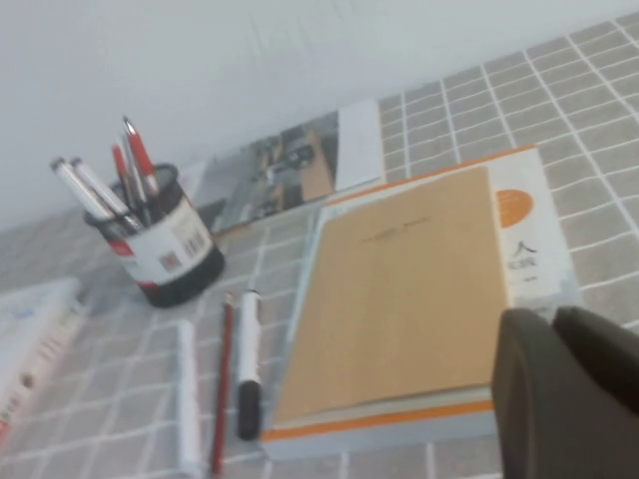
i need the depth for the tan notebook at (399, 289)
Answer in metres. Answer: 0.386 m
i need the depth for the spot at (160, 84)
Answer in metres. Answer: 0.786 m
i need the depth for the holder at (171, 250)
Answer in metres. Answer: 0.523 m
i need the depth for the spot at (524, 186)
Answer in metres. Answer: 0.445 m
i need the depth for the spot at (177, 58)
Answer in metres. Answer: 0.764 m
